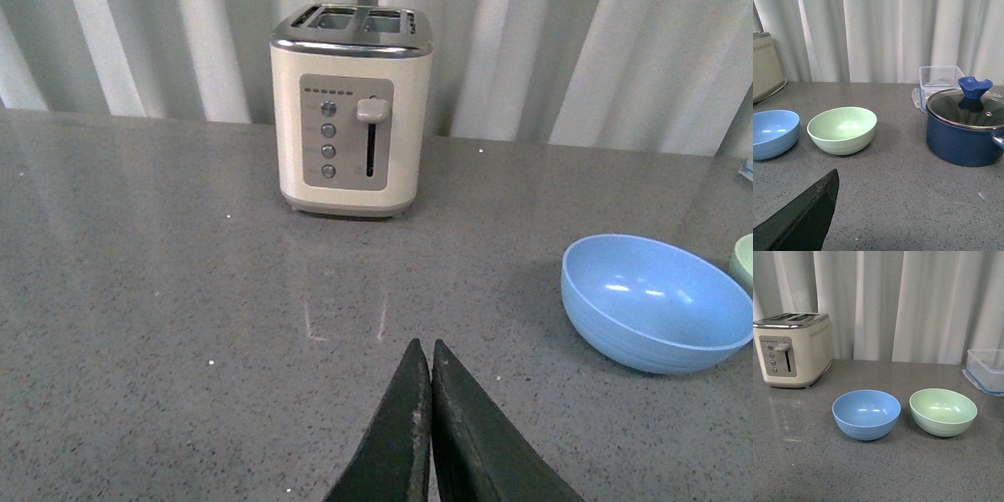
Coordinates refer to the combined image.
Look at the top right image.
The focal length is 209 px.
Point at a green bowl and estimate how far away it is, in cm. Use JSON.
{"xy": [843, 130], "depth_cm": 46.7}
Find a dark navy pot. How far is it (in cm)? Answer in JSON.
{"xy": [972, 128], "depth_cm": 32.7}
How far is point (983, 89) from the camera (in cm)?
35.2
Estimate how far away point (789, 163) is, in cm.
38.8
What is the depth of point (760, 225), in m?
0.07
